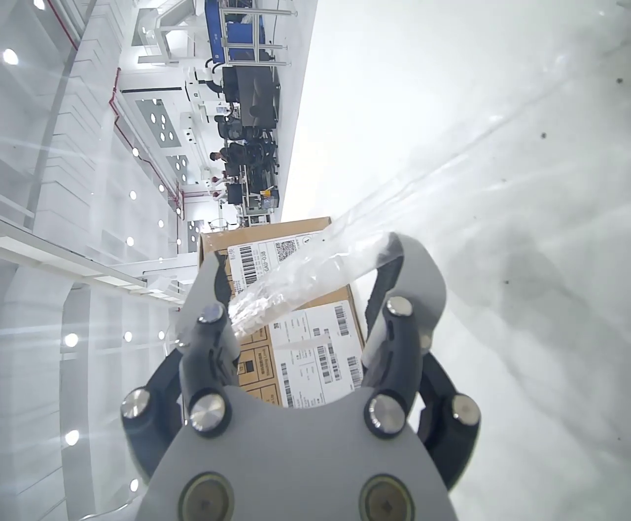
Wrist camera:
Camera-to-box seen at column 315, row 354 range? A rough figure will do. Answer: 0.24 m.
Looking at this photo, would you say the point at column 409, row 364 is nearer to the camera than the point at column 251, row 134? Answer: Yes.
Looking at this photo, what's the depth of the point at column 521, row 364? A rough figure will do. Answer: 0.09 m.
